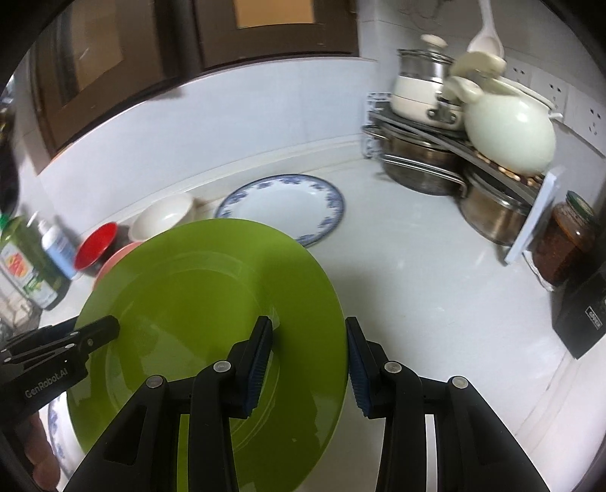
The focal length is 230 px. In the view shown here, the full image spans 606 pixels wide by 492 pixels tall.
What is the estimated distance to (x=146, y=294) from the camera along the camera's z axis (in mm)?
150

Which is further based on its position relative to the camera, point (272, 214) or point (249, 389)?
point (272, 214)

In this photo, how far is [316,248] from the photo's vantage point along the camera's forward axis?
1.044 ft

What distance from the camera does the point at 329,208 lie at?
14.34 inches

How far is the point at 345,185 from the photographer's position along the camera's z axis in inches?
16.70

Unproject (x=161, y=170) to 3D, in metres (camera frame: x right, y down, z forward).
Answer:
(-0.272, -0.169, 0.353)

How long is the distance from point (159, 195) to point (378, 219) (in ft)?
1.34

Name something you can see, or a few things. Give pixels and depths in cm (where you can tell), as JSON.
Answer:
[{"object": "desk", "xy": [417, 273], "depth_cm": 27.5}, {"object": "pot rack", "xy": [468, 153], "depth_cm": 25.0}, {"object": "large blue-rimmed plate", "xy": [288, 201], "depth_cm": 40.0}, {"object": "jar", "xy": [564, 242]}]

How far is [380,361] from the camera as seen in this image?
0.08m

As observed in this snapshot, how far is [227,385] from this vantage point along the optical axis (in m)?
0.07

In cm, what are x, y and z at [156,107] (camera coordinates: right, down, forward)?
(-25.3, -25.9, 27.1)

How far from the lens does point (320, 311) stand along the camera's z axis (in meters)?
0.12

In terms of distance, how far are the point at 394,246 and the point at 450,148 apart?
18.2cm

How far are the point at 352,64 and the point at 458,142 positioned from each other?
263 millimetres

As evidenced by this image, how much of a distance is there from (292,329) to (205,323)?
0.07 m

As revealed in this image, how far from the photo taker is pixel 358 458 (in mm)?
145

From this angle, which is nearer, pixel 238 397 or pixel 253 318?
pixel 238 397

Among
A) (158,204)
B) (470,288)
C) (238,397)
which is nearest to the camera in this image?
(238,397)
